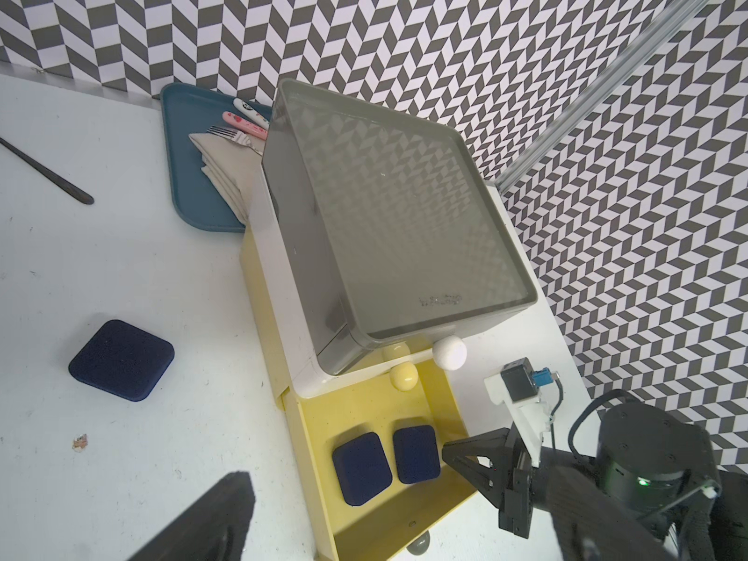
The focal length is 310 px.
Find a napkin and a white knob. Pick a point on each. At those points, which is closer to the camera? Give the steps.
Napkin: pixel (232, 162), depth ≈ 40.5 cm
White knob: pixel (450, 351), depth ≈ 26.6 cm
Compare the depths: 26.6 < 40.5
Closer: white knob
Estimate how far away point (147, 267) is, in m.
0.333
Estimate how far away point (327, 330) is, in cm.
22.1
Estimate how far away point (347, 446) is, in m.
0.355
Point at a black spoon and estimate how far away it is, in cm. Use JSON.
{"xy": [73, 191], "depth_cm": 31.9}
